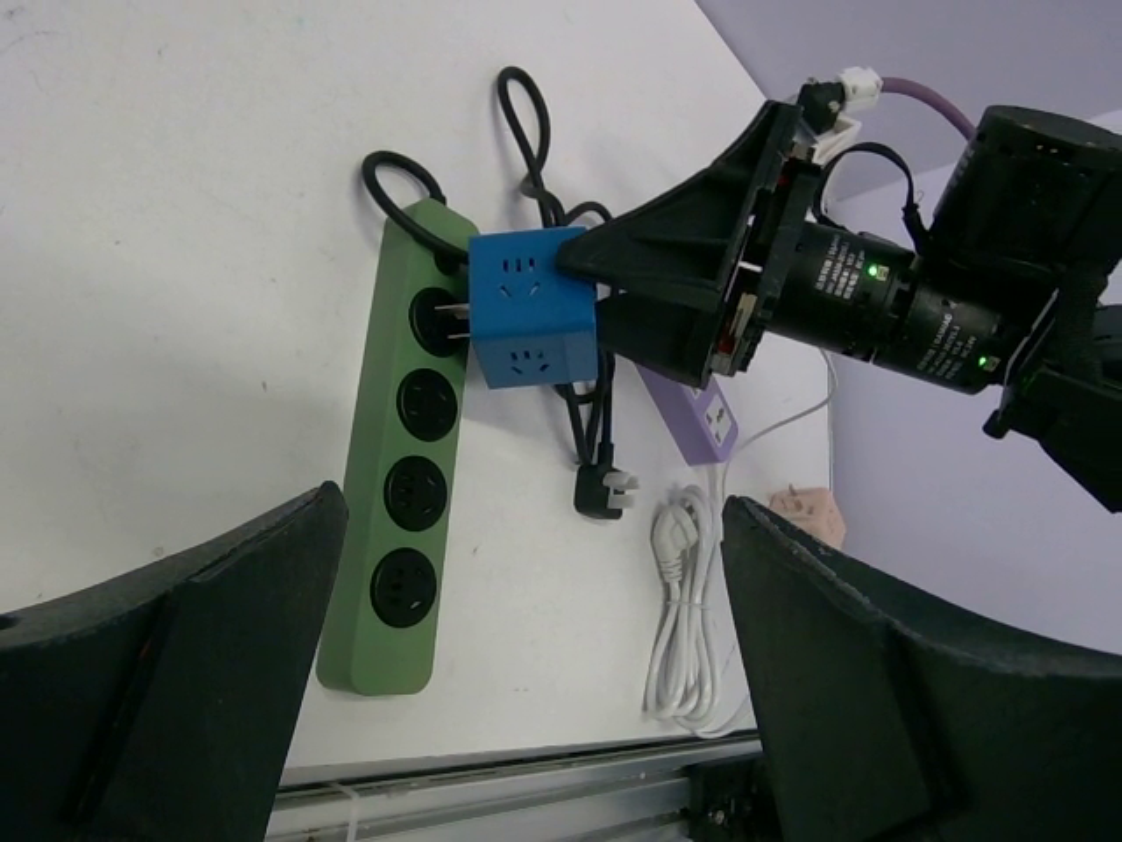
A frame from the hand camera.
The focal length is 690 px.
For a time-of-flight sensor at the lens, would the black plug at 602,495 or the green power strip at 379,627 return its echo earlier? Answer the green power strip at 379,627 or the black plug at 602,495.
The green power strip
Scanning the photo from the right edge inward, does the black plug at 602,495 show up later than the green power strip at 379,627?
No
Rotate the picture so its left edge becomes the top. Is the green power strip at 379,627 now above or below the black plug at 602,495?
Above
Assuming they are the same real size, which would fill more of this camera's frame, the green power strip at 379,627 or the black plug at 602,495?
The green power strip
